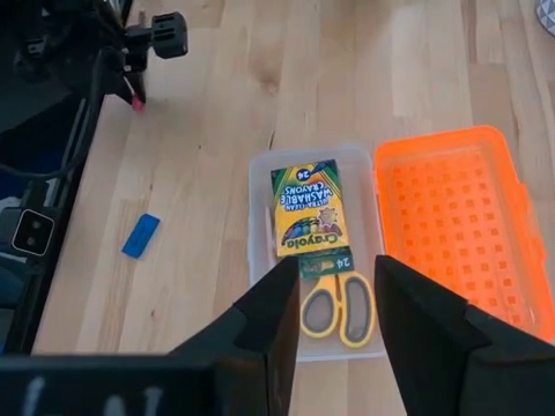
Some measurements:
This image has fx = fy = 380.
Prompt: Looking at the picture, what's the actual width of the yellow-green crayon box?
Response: Approx. 2.7 inches

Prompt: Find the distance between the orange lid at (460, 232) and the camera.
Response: Approx. 15.2 inches

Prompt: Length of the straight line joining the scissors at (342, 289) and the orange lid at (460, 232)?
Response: Approx. 5.4 inches

